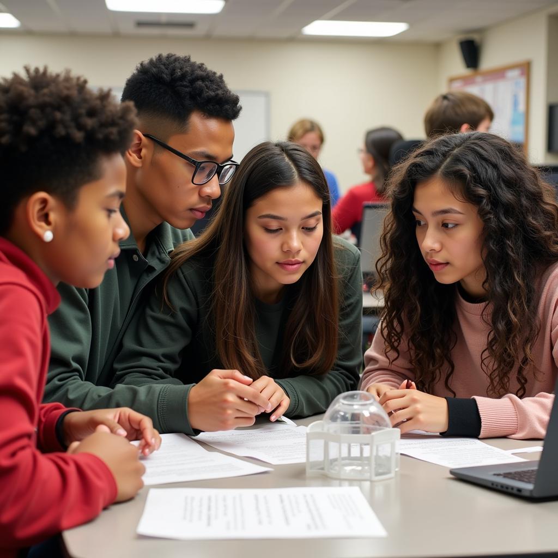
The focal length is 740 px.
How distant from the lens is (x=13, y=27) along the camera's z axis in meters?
7.73

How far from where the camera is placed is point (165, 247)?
177 cm

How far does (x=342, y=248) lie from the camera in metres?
1.85

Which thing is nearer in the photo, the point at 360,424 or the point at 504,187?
the point at 360,424

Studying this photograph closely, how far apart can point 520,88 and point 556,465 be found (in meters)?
6.85

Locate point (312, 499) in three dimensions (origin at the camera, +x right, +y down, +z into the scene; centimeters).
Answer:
(5, 30, 102)

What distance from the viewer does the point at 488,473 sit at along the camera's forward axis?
1.11m

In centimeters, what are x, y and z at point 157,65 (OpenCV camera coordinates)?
(-29, -51, 176)

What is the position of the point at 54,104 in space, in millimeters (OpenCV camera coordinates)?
(-305, -237, 1004)

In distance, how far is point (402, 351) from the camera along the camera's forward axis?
1779mm

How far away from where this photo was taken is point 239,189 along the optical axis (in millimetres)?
1674

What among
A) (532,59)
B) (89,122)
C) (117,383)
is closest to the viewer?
(89,122)

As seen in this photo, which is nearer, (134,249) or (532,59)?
(134,249)

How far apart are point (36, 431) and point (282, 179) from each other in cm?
74

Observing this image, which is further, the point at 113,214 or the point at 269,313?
the point at 269,313

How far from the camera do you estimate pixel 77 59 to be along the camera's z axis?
26.8 feet

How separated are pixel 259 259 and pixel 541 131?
600cm

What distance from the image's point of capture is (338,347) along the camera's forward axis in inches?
69.0

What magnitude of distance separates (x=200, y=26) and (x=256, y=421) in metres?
6.83

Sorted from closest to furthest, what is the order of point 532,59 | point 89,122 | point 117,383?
1. point 89,122
2. point 117,383
3. point 532,59

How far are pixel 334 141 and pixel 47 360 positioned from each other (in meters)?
7.88

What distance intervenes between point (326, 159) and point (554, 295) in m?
7.25

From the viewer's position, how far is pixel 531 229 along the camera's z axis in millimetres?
1639
